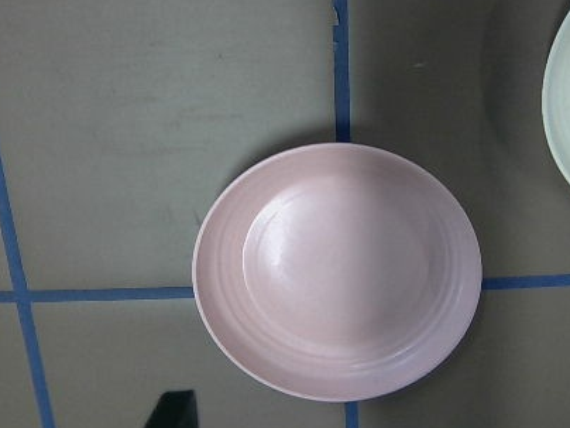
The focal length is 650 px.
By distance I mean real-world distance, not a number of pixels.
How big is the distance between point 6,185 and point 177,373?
191 millimetres

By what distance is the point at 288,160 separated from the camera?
453mm

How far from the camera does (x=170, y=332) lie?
1.705ft

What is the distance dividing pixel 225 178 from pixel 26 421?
0.272 metres

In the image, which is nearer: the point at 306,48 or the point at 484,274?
the point at 306,48

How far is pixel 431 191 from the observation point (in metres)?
0.451

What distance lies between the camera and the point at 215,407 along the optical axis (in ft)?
1.786

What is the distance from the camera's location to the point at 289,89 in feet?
1.430

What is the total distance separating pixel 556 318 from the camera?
0.489 metres

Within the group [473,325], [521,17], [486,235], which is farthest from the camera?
[473,325]

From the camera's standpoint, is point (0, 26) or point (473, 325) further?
point (473, 325)

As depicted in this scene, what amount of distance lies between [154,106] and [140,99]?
10mm

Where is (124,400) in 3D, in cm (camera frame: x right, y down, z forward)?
(-12.7, 14.8, 54.8)

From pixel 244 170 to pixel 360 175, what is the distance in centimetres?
8.1

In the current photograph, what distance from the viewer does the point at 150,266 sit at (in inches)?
19.61

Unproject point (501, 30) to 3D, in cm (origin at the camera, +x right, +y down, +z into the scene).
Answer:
(14.1, -11.9, 40.8)

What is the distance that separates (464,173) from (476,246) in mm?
52

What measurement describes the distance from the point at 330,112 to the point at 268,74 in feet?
0.161

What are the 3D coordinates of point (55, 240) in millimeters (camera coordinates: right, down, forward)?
(-166, 19, 495)

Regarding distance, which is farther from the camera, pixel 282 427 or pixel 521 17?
pixel 282 427

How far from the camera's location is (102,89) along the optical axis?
0.447 metres

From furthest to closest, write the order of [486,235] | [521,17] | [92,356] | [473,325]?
[92,356] → [473,325] → [486,235] → [521,17]

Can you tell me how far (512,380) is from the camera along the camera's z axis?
51.4 cm
